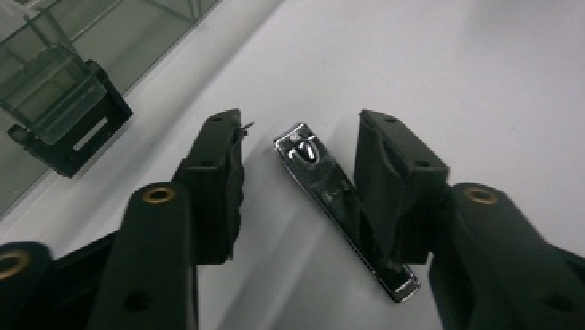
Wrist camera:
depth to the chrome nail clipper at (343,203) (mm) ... 100
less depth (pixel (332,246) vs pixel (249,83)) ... pixel (332,246)
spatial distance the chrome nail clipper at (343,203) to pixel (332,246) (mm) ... 13
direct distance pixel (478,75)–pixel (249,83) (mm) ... 85
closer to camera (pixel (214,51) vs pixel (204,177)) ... pixel (204,177)
